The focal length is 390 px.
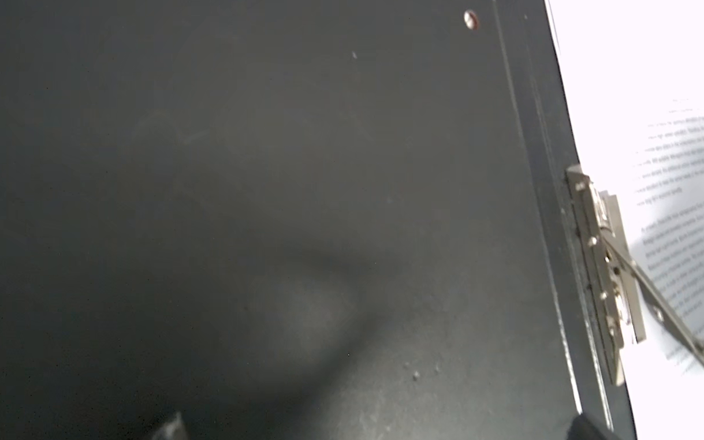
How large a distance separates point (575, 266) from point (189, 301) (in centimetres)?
15.9

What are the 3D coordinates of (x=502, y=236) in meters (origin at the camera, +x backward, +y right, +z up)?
(-0.153, 0.061, -0.006)

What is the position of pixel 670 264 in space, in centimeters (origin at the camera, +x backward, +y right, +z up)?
(-20.9, 18.1, -2.3)

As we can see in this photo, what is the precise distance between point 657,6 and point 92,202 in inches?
12.71

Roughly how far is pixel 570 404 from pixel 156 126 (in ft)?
0.599

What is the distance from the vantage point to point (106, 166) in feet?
0.323

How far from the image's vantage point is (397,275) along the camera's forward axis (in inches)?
5.12

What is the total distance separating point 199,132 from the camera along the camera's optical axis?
4.26 inches

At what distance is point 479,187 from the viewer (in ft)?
0.495

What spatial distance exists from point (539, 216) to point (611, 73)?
0.343 feet

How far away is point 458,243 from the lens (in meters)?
0.143

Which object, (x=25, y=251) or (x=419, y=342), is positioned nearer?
(x=25, y=251)

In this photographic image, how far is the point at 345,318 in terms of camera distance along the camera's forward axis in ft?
0.396

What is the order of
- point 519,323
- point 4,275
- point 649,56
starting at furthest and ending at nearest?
point 649,56 > point 519,323 > point 4,275

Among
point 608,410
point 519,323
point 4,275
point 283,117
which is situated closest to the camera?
point 4,275

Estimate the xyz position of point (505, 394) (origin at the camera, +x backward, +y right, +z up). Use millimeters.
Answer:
(-145, 59, -62)

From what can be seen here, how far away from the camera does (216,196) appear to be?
0.356ft

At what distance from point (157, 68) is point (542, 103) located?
0.510ft

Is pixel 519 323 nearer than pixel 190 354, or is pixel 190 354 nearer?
pixel 190 354

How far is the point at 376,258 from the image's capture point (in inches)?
5.01

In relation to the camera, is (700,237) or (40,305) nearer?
(40,305)

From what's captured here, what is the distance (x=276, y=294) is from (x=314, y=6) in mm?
87

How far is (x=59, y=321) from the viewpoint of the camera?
9.2cm
